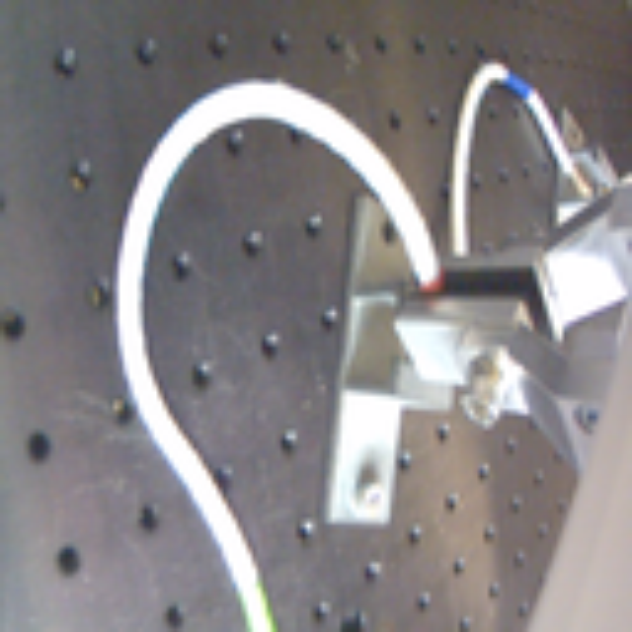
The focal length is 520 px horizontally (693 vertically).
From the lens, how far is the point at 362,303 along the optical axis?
0.613 feet

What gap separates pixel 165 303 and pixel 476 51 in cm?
18.9

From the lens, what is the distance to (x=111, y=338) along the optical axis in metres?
0.14

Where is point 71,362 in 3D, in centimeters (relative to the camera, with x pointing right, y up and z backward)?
(-6.5, -1.0, -13.0)

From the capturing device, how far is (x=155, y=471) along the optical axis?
0.470 ft

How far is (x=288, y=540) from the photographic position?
0.556 feet

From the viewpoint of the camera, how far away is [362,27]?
0.20 metres

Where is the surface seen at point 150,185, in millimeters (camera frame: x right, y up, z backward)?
(-38, 23, -118)

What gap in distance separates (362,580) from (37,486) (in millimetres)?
121

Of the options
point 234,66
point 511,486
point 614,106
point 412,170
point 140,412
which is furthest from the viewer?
point 614,106

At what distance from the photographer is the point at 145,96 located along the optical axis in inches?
5.71

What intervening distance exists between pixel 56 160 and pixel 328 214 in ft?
0.31

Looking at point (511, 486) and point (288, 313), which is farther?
point (511, 486)

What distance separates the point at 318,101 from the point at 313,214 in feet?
0.11

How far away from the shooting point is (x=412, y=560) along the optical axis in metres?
0.20

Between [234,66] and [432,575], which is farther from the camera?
[432,575]

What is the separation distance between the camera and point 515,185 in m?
0.26

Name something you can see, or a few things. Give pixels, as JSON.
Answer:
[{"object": "blue band", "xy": [520, 86]}, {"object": "cable arch", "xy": [145, 195]}]
